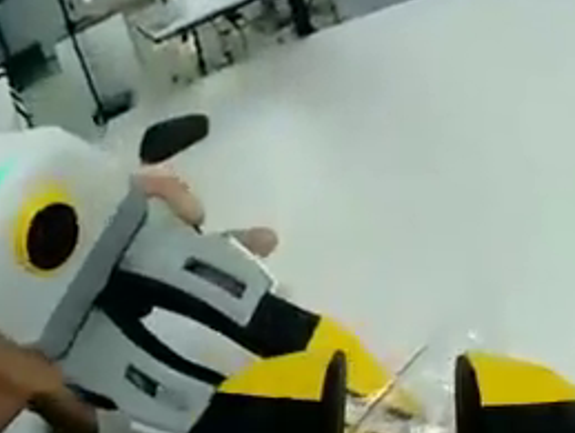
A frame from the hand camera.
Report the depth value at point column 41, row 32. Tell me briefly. 495.6 centimetres from the camera.
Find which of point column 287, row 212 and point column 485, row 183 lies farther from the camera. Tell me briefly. It would be point column 287, row 212.
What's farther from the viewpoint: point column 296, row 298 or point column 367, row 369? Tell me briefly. Point column 296, row 298 is more distant.
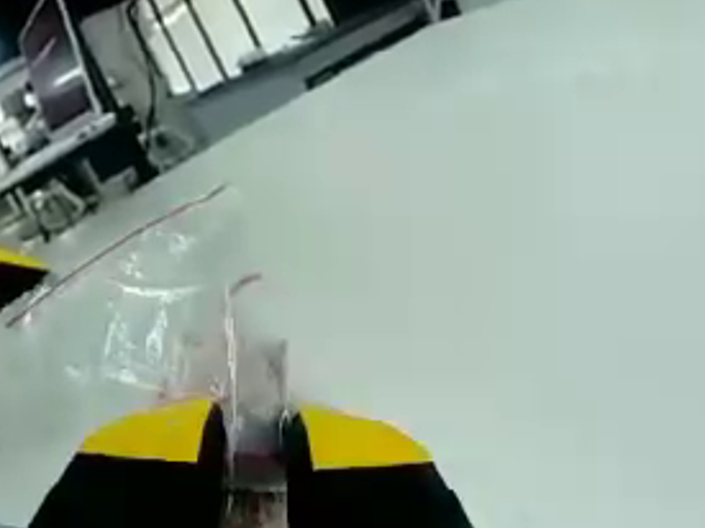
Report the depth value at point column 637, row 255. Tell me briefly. 19.5 centimetres from the camera.
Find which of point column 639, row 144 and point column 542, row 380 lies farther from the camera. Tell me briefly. It would be point column 639, row 144.
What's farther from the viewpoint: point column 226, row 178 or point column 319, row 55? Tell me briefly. Point column 319, row 55 is more distant.
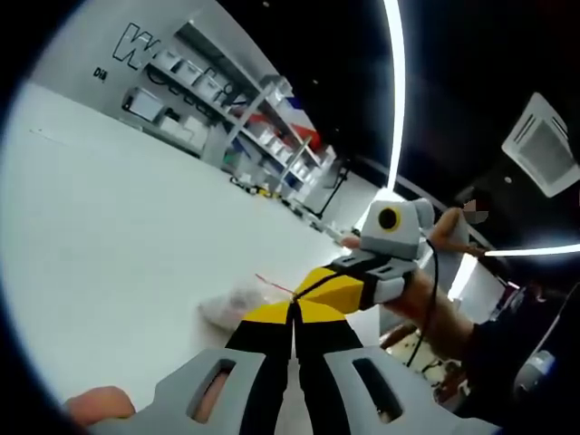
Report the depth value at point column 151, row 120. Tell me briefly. 144.4 centimetres from the camera.
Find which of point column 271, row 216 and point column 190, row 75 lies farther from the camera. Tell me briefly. It would be point column 190, row 75.
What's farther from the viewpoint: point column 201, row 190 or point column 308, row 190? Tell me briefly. Point column 308, row 190 is more distant.
